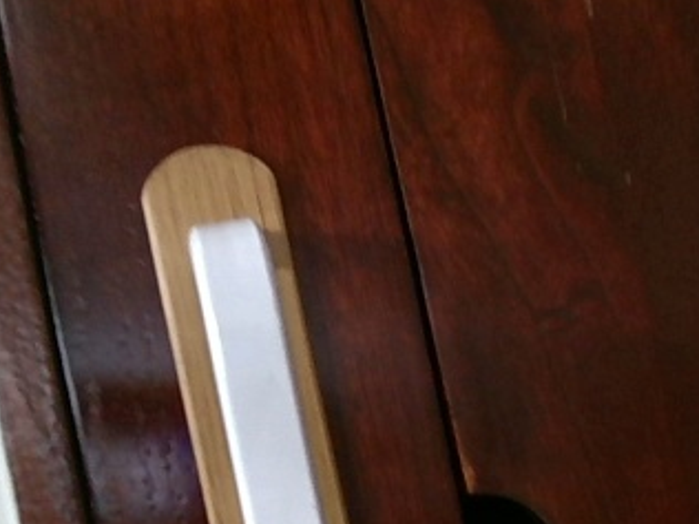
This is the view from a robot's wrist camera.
viewer distance to the spot at pixel (x=379, y=273) (cm) ... 20
the spot at pixel (x=54, y=312) depth (from camera) (cm) ... 19
3D dist the spot at pixel (x=5, y=233) to the spot at pixel (x=65, y=49) (cm) ... 4
Euclidean the spot at pixel (x=379, y=273)–the spot at pixel (x=299, y=51) (cm) ... 5
direct distance the spot at pixel (x=54, y=312)–the spot at pixel (x=653, y=107) (cm) ... 15
